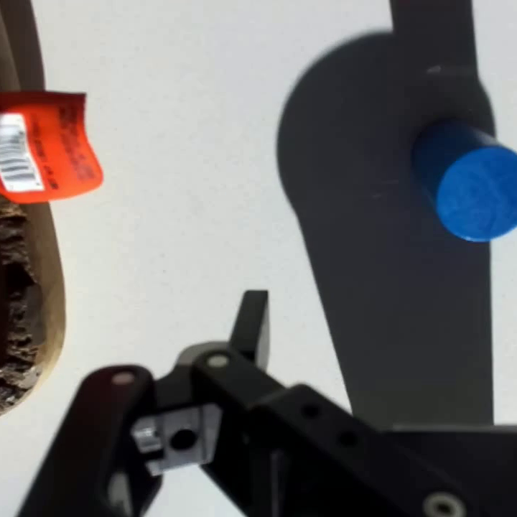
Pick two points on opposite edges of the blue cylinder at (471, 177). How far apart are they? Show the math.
Actual size ≈ 2.7 cm
Opposite edges: (430, 200), (515, 153)
Size in the image = √((515 − 430)² + (200 − 153)²) = 97 px
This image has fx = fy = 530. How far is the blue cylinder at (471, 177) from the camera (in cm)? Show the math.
Distance = focal length × actual size / size in the image = 530 × 2.7 / 97 = 14.8 cm
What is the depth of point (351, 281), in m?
0.23
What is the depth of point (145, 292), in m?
0.24
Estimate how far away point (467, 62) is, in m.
0.20
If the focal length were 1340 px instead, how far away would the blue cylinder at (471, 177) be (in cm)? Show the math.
Distance = focal length × actual size / size in the image = 1340 × 2.7 / 97 = 37.3 cm
